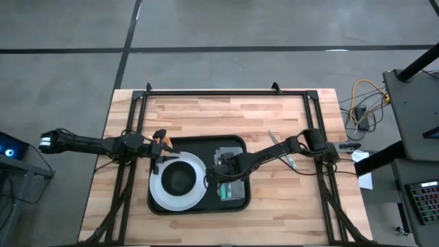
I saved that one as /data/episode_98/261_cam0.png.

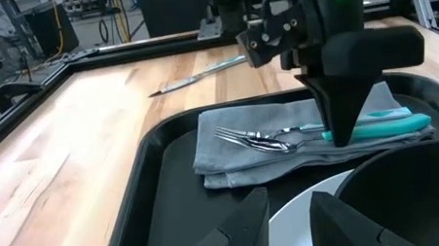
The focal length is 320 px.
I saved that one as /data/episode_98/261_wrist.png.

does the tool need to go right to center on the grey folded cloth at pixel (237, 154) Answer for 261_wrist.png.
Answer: no
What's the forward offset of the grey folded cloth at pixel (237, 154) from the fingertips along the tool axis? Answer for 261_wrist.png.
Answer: around 201 mm
